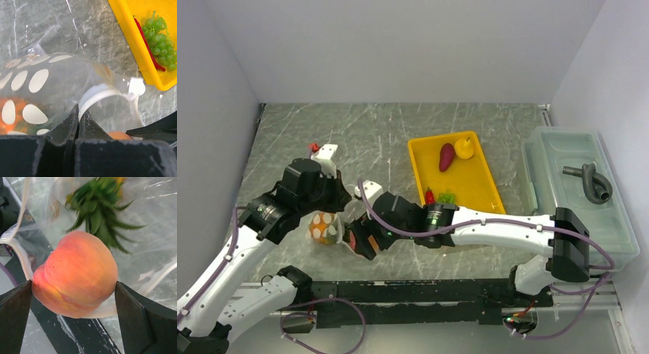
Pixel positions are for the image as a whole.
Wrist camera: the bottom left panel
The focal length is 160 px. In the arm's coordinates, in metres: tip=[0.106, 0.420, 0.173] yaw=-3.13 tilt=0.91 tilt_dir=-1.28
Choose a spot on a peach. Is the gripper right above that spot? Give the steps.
Peach: at (76, 273)
Going straight down, the gripper lands at: (74, 284)
Offset right in the picture: about 0.012 m
Offset up in the picture: about 0.013 m
Picture right, in the arm's axes = (cos(yaw), sin(yaw)) = (cos(-3.13), sin(-3.13)) = (-1.000, -0.012)
Picture up, in the arm's axes = (-sin(yaw), cos(yaw)) = (0.012, -1.000)
Move = offset right * picture right + offset up * picture up = 0.012 * (-1.000, -0.012) + 0.013 * (0.012, -1.000) = (-0.012, -0.013) m
New position = tip + move = (0.106, 0.420) + (-0.012, -0.013) = (0.094, 0.407) m
Distance to move = sqrt((-0.012)^2 + (-0.013)^2) = 0.018 m
Lined up (within 0.02 m)? 0.018 < 0.02, so yes
